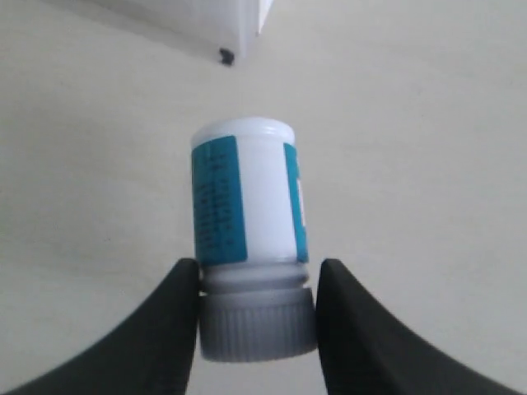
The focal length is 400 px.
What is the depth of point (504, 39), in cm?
21.6
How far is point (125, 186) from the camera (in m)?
0.191
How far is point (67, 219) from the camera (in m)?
0.187
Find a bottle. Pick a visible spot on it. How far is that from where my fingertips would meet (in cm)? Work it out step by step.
Where the fingertips would meet: pixel (260, 289), depth ≈ 12.0 cm
Bottle: pixel (257, 316), depth ≈ 10.0 cm
Forward = object depth − fingertip depth = 10.0 − 12.0 = -2.0 cm
Right of the fingertips ≈ -0.1 cm
Down from the fingertips ≈ 0.1 cm
Straight-line distance = √(forward² + right² + down²) = √((-2.0)² + (-0.1)² + 0.1²) = 2.0 cm
